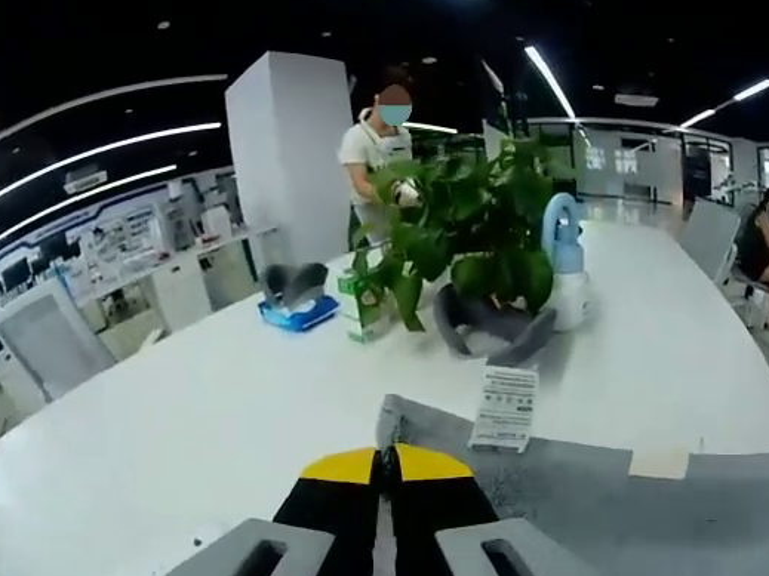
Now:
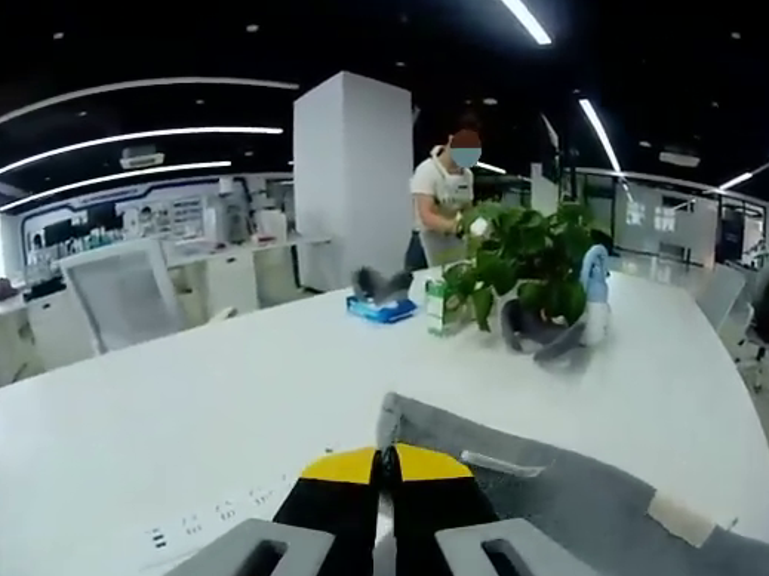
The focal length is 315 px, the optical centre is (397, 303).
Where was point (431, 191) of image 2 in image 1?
[363, 159]
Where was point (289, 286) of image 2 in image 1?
[247, 282]
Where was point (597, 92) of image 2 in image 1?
[543, 37]
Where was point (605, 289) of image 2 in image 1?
[579, 252]
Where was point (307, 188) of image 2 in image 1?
[248, 179]
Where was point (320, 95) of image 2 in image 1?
[248, 80]
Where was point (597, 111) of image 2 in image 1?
[545, 58]
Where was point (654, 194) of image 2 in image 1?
[612, 137]
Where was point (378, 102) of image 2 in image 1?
[309, 78]
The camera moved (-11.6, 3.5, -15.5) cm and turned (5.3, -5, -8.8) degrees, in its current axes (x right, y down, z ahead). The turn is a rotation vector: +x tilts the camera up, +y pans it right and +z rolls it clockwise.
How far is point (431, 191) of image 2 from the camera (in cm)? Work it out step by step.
Match in image 1: (363, 159)
Lens distortion: too large to triangulate
Depth ≈ 142.4 cm
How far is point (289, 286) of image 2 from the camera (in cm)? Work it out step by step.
Match in image 1: (247, 282)
Lens distortion: too large to triangulate
Depth ≈ 394.0 cm
